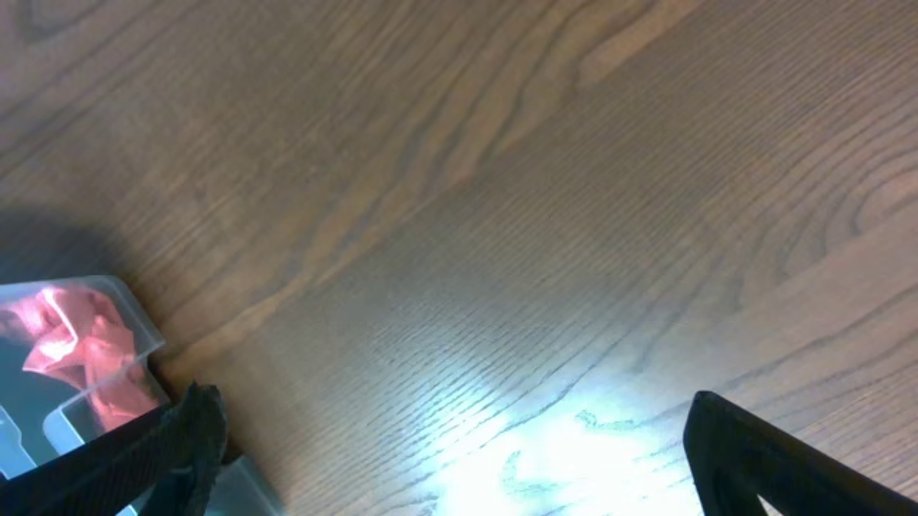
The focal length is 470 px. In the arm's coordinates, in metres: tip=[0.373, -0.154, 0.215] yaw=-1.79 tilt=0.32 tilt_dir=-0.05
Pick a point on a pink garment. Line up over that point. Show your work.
Pink garment: at (72, 321)
Where the gripper would land: (475, 271)
Offset right in the image ≈ -0.248 m
Offset up in the image ≈ -0.027 m
Image right, in the arm's axes = (cos(yaw), sin(yaw)) = (cos(-1.79), sin(-1.79)) = (-0.217, -0.976)
Image up, in the arm's axes = (-sin(yaw), cos(yaw)) = (0.976, -0.217)
Move = offset right × image right + offset up × image up = -0.248 × (-0.217, -0.976) + (-0.027) × (0.976, -0.217) = (0.027, 0.248) m
Goal = tip + move = (0.373, -0.154) + (0.027, 0.248) = (0.400, 0.094) m
Distance to move = √(0.027² + 0.248²) = 0.249 m
Already lined up (within 0.02 m)? 0.249 ≥ 0.02, so no
